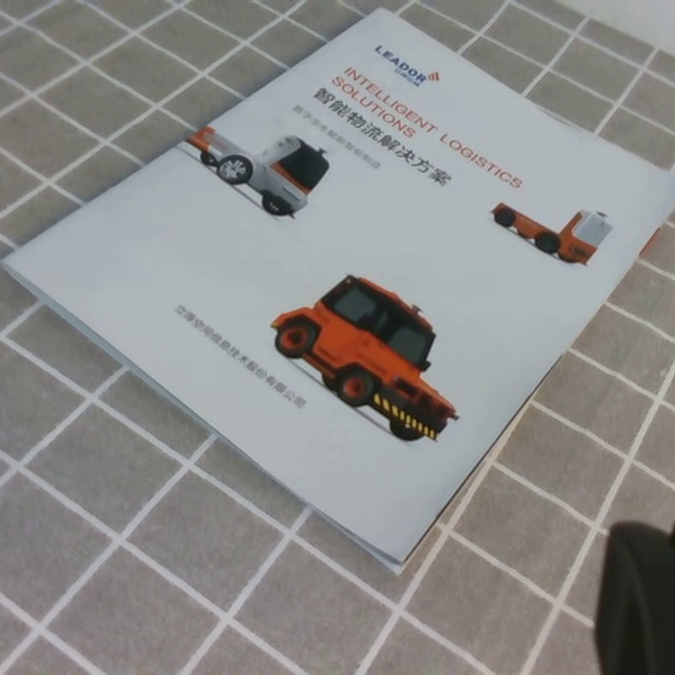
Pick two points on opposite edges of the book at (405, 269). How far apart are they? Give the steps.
True span ≈ 21.5 cm
Opposite edges: (213, 123), (545, 376)
Span in pixels = √((545 - 213)² + (376 - 123)²) = 417 px
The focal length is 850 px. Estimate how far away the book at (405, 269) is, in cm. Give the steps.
Distance = focal length · true span / span in pixels = 850 · 21.5 / 417 = 43.8 cm
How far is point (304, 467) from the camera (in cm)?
34.5
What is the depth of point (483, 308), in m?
0.41
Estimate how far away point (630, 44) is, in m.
0.57
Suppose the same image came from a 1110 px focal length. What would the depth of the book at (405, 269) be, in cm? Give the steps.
Distance = focal length · true span / span in pixels = 1110 · 21.5 / 417 = 57.2 cm
